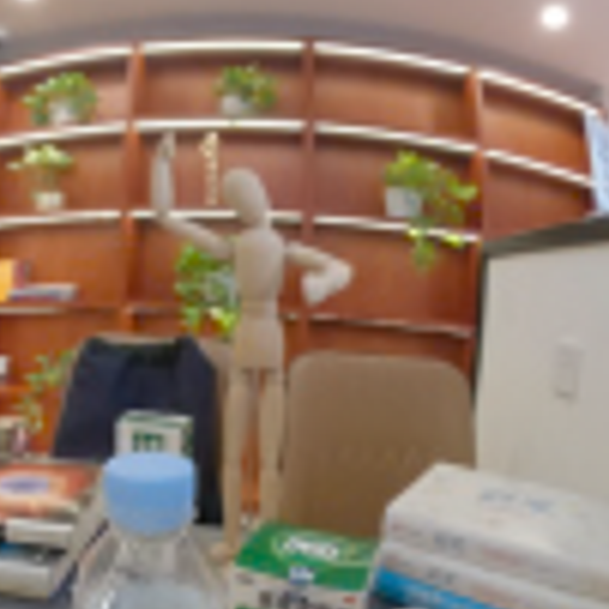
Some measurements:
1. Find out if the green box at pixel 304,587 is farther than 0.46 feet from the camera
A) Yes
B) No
A
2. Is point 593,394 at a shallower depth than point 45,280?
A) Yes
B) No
A
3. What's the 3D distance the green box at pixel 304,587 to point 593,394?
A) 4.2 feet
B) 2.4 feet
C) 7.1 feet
B
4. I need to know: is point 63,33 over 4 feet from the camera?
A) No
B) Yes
B
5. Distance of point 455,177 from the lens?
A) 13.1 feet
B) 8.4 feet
B
